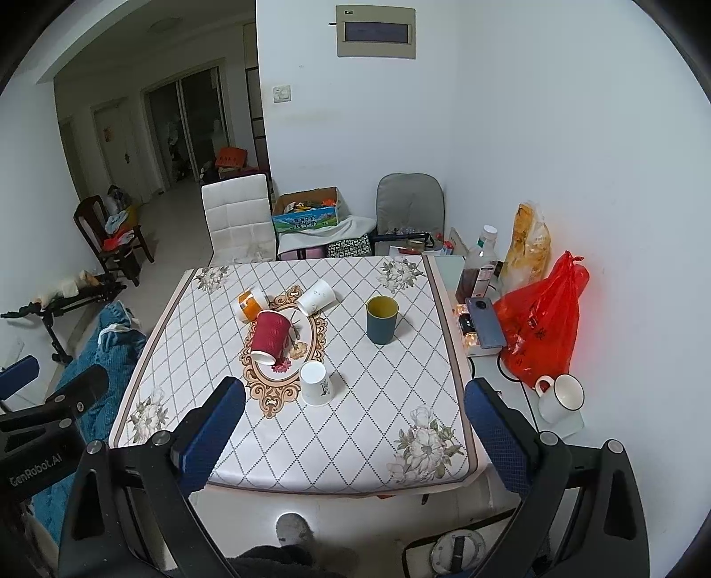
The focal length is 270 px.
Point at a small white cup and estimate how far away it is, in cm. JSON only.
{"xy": [317, 388], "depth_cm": 49.3}
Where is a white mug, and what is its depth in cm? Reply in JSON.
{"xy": [564, 396], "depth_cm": 44.8}
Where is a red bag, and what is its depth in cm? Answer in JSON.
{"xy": [539, 315], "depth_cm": 48.6}
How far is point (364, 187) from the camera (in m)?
1.440
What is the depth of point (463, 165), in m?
1.096
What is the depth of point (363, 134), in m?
1.226
